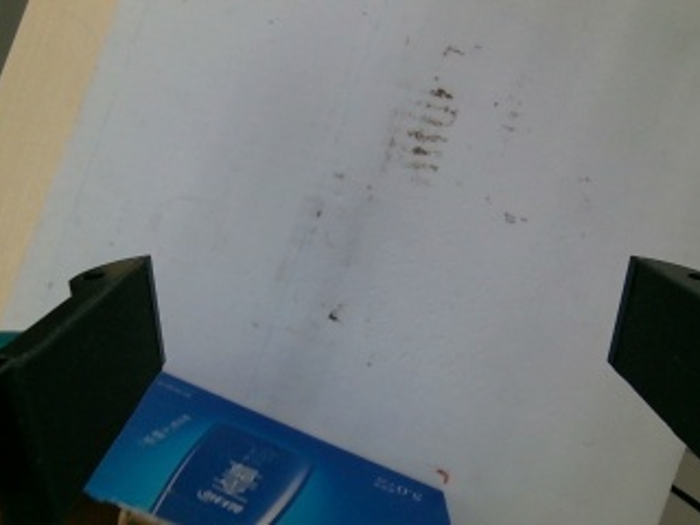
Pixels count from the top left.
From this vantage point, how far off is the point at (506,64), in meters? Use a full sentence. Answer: The point at (506,64) appears at a camera distance of 0.346 meters.
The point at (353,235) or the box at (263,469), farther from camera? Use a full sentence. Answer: When the point at (353,235) and the box at (263,469) are compared by camera distance, the farther is the point at (353,235).
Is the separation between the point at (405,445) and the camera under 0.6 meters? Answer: yep
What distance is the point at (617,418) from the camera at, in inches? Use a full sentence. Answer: The camera sees the point at (617,418) at a depth of 12.9 inches.
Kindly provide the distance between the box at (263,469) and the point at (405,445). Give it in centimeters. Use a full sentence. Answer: The point at (405,445) lies at a distance from the box at (263,469) of about 11.6 centimeters.
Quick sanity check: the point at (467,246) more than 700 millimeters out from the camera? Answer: nope
